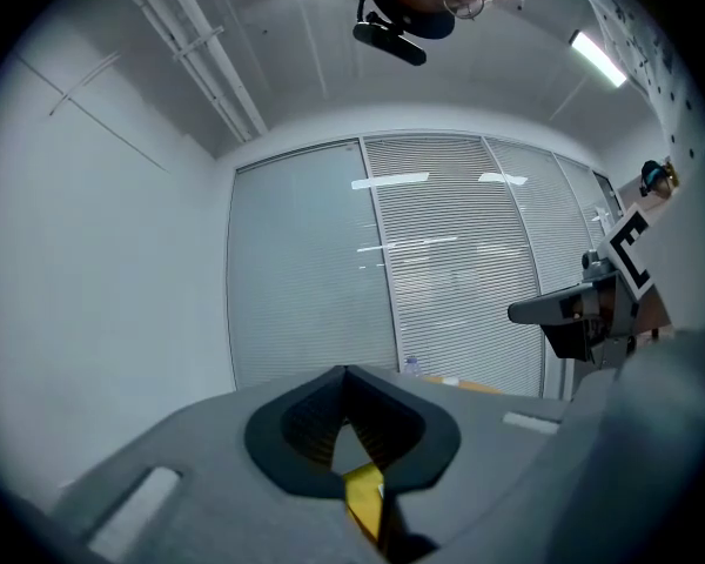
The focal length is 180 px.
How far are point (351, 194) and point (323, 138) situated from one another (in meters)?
0.651

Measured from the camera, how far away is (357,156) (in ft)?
3.872

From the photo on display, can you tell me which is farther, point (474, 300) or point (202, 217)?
point (202, 217)

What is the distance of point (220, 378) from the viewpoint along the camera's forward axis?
946 mm

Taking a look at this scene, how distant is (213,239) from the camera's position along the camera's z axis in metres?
1.110

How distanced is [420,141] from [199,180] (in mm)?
1865

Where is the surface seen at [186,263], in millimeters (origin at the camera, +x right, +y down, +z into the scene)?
(-1137, -123, 935)

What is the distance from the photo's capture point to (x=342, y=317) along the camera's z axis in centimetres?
101.2

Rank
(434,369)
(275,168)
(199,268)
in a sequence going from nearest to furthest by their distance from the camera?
(434,369) → (199,268) → (275,168)

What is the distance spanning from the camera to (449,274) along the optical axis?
101.4 centimetres

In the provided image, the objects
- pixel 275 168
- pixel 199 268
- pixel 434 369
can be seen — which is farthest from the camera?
pixel 275 168

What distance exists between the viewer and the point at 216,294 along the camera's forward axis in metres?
1.042

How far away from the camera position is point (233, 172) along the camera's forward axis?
121.0 centimetres

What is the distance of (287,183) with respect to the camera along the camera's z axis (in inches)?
46.18

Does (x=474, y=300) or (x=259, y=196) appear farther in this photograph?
(x=259, y=196)

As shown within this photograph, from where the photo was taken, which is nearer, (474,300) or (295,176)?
(474,300)

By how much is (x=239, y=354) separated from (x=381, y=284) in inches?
40.56

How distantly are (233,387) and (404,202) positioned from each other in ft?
5.557

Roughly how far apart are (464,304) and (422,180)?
2.933ft

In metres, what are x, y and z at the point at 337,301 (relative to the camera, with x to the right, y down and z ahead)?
(-0.086, 0.114, 1.027)

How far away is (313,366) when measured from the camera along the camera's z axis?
0.976 m

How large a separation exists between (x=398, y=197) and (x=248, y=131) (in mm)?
1554

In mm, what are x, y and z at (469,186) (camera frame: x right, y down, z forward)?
(878, -713, 1097)
